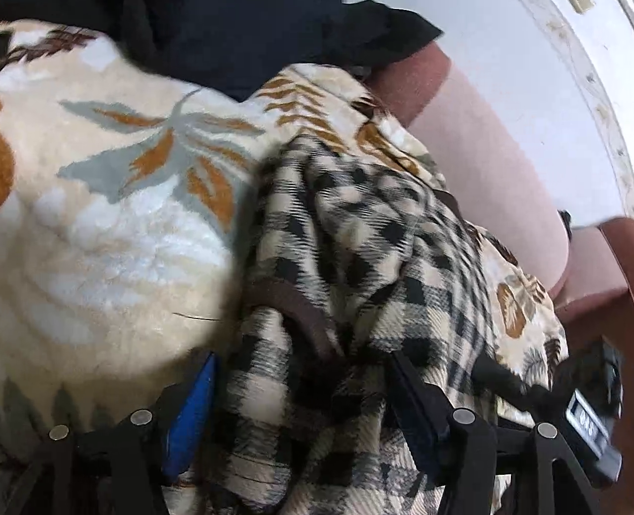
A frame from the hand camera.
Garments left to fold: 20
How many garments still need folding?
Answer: There are 20 garments left to fold.
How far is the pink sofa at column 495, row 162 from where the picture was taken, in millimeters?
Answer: 522 millimetres
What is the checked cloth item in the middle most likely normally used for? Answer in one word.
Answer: Wearing
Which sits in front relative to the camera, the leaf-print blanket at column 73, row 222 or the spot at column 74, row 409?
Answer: The spot at column 74, row 409
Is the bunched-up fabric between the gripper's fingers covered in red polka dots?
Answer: No, it has a black and cream checked pattern.
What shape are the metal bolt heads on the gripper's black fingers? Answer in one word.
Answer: Round
